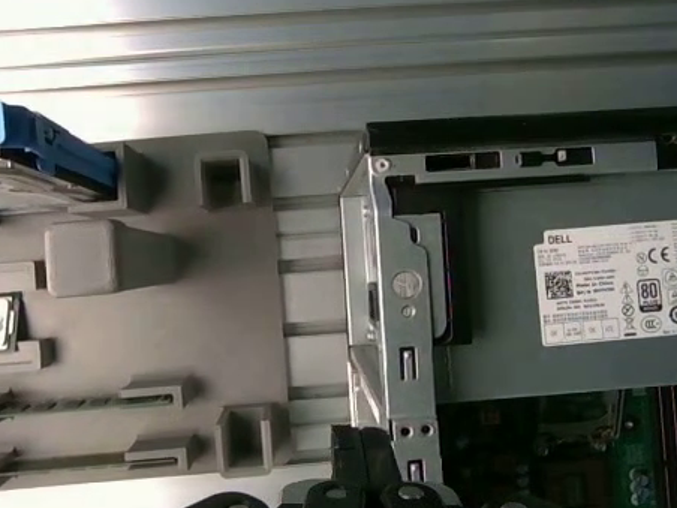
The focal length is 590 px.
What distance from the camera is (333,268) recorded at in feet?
1.230

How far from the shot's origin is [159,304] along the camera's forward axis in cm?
36.3

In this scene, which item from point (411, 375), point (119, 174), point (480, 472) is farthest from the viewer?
point (480, 472)

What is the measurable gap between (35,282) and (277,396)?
16.1cm

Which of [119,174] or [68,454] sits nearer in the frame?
[119,174]

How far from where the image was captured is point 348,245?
367 millimetres

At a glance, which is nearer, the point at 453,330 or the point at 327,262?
the point at 453,330

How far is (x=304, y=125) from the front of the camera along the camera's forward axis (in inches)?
14.73

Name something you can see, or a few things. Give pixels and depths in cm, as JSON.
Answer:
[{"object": "grey fixture plate", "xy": [187, 307], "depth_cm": 36.4}, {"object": "power supply", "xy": [592, 295], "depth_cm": 22.2}]

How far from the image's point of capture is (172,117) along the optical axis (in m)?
0.370

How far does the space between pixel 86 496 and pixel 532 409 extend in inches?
10.87

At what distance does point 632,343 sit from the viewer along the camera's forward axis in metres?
0.223

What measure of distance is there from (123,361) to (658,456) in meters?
0.328

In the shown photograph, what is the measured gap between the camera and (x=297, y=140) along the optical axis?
0.374 m

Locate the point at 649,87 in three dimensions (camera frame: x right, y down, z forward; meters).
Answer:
(0.203, -0.109, 0.385)

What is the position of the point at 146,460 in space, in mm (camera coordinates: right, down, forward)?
(-111, 119, 342)

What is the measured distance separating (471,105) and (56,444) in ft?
1.097

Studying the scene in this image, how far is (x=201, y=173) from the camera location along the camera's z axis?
0.327 metres
